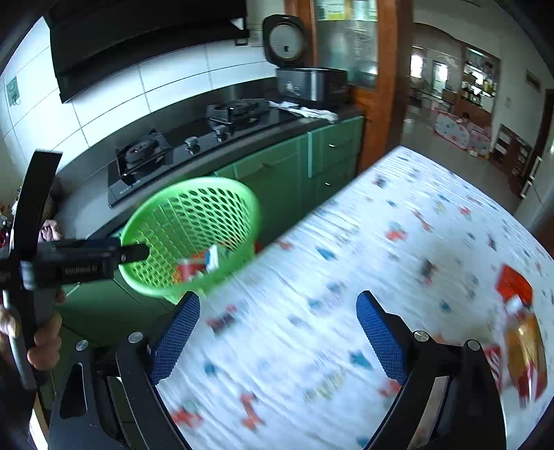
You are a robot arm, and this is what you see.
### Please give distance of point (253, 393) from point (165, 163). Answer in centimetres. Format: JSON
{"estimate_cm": 64.1}

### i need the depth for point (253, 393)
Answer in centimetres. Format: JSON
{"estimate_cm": 17.8}

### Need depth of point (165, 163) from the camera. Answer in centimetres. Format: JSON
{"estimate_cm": 57.2}

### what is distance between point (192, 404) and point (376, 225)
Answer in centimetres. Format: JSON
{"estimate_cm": 35.6}

